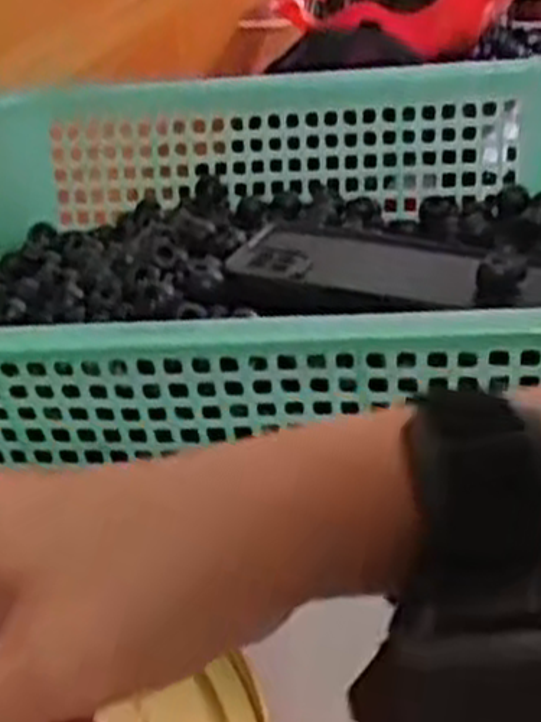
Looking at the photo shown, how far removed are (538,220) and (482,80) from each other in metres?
0.085

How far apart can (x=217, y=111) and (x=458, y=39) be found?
0.454 m

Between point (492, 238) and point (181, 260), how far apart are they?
0.167 meters

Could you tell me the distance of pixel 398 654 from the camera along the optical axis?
0.263 m

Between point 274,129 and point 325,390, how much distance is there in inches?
10.51

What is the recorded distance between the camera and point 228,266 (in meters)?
0.525

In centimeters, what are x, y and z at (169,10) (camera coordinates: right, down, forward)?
(-9.3, -32.0, 106.3)

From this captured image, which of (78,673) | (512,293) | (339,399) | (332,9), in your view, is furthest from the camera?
(332,9)

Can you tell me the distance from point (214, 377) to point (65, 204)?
11.62 inches

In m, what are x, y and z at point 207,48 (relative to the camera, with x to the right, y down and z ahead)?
(-0.062, -0.303, 1.125)

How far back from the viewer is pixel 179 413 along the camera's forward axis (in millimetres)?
433

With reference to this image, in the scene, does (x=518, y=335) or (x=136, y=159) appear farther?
(x=136, y=159)

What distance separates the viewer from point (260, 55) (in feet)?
3.679

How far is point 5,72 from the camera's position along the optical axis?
122.2 cm

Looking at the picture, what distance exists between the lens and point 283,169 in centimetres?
65.3

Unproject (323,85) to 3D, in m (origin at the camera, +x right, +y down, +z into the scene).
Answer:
(0.029, -0.149, 0.632)

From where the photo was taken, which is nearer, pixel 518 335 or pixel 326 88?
pixel 518 335

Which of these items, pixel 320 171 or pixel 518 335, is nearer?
pixel 518 335

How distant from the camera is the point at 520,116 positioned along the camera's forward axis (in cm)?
63.2

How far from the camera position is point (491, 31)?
1022mm

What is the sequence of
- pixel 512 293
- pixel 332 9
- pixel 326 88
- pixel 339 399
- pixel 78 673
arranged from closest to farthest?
1. pixel 78 673
2. pixel 339 399
3. pixel 512 293
4. pixel 326 88
5. pixel 332 9

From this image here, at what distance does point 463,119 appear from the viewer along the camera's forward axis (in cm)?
63.1

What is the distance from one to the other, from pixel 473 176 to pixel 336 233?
0.360 feet
